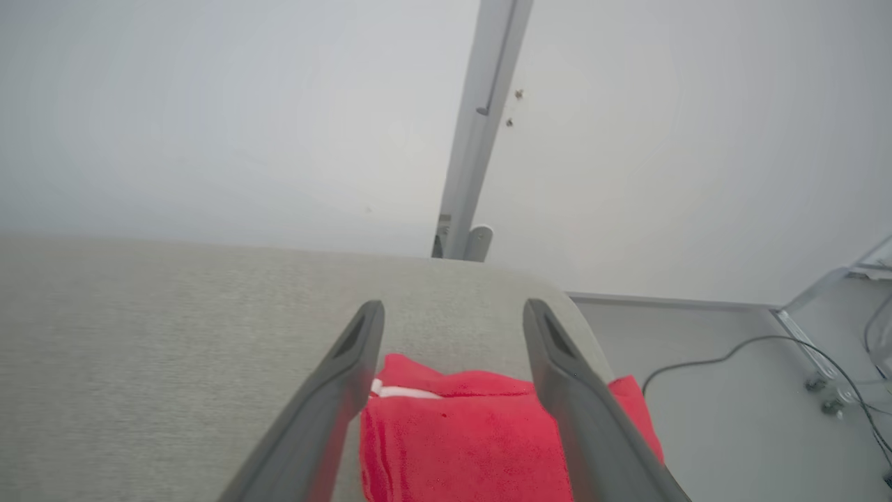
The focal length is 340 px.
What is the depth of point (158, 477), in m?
0.197
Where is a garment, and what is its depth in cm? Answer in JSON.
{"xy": [453, 438], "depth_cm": 22.1}
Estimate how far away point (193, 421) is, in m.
0.223
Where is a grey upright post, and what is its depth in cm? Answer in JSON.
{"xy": [480, 125], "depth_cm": 51.3}
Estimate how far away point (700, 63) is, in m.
0.526
